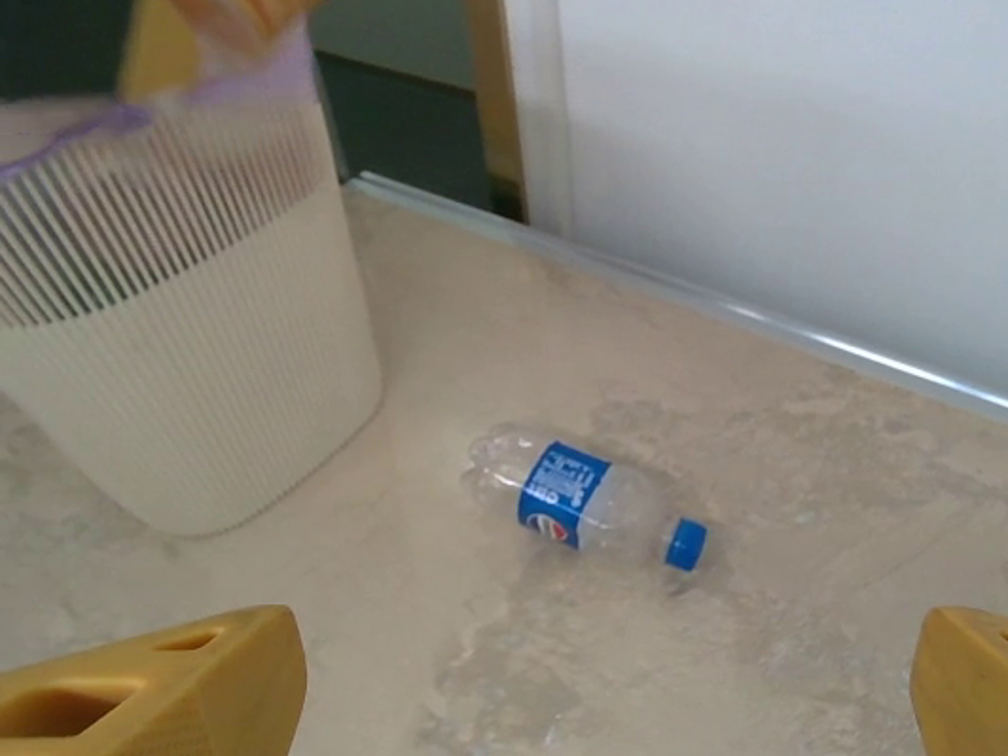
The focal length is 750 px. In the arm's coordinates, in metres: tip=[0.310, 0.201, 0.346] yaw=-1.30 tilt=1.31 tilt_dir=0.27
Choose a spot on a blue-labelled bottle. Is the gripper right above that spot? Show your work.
Blue-labelled bottle: pixel (578, 503)
Where the gripper would land: below the image
Error right in the image ≈ -0.026 m
Error up in the image ≈ 0.241 m
Image right, in the arm's axes = (cos(yaw), sin(yaw)) = (cos(-1.30), sin(-1.30)) = (0.267, -0.964)
Image up, in the arm's axes = (-sin(yaw), cos(yaw)) = (0.964, 0.267)
Move = error right · image right + error up · image up = -0.026 · (0.267, -0.964) + 0.241 · (0.964, 0.267) = (0.225, 0.089) m
Goal = tip + move = (0.310, 0.201) + (0.225, 0.089) = (0.535, 0.290) m
Distance to move = √(0.225² + 0.089²) = 0.242 m
Lined up (within 0.02 m)? 0.242 ≥ 0.02, so no
